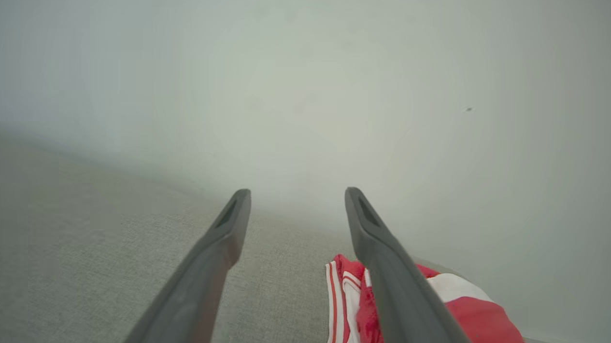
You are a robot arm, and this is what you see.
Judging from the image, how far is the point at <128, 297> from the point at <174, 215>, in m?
Roughly 0.119 meters.
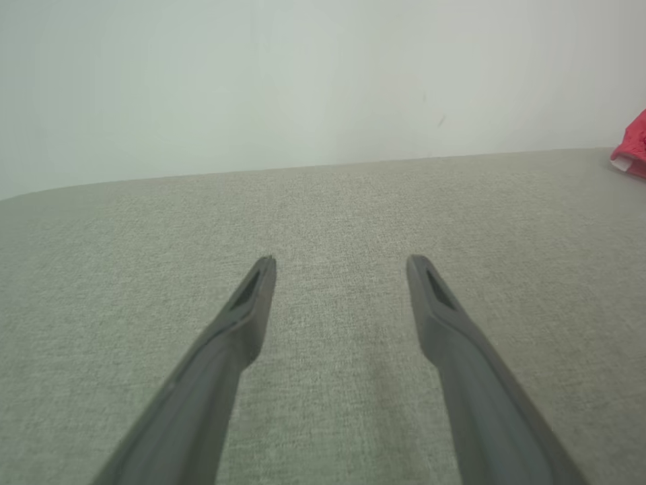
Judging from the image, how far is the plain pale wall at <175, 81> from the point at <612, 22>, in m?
Roughly 0.662 meters.
